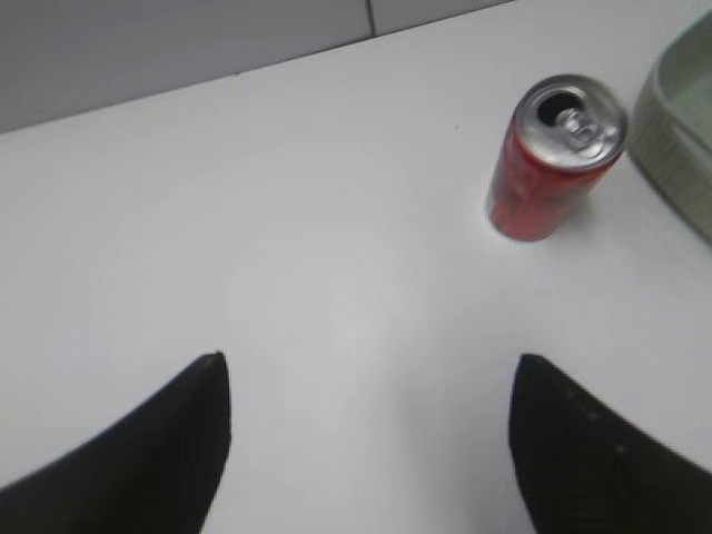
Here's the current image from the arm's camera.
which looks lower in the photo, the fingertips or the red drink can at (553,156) the fingertips
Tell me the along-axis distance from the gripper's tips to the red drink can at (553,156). 167 mm
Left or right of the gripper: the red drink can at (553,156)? right
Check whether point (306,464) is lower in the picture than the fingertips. yes
